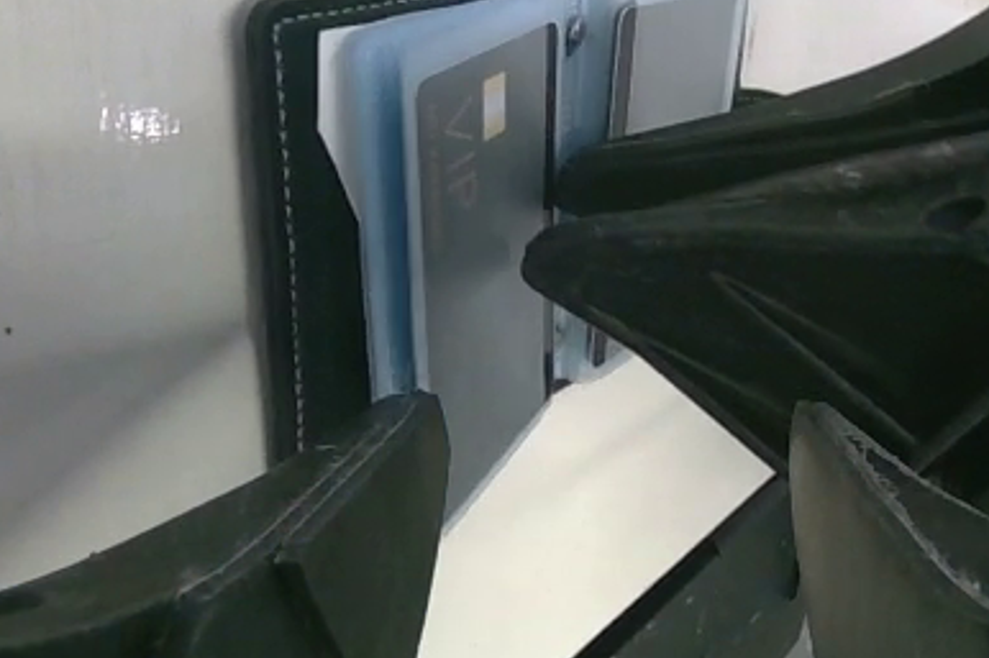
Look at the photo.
Is the plain grey credit card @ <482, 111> more than 1.2 cm off the line the gripper points along?

yes

Please indicate whether the card holder @ <390, 101> is to the left or right of the robot's gripper in the image.

left

